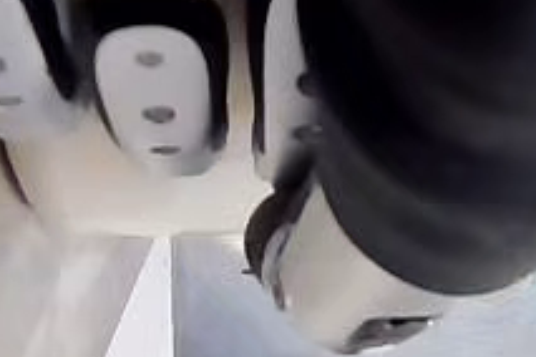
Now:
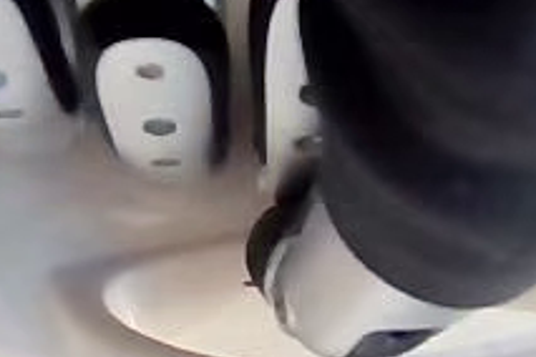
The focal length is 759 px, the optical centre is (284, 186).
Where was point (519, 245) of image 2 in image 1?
on the gripper
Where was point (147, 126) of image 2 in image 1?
moved
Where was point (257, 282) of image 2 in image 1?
on the gripper
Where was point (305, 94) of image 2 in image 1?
on the gripper
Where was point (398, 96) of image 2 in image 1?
on the gripper
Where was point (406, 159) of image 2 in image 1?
on the gripper
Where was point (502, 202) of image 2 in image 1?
on the gripper
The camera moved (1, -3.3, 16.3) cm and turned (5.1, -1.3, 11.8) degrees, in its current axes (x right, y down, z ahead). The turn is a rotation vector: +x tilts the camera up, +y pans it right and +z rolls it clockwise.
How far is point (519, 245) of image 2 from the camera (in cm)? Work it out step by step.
Same point in image 1: it moves with the camera, so can't triangulate
Estimated depth ~ 7.5 cm
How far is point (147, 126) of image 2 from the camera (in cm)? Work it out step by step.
Same point in image 1: it moved, so can't triangulate
Estimated depth ~ 10.3 cm
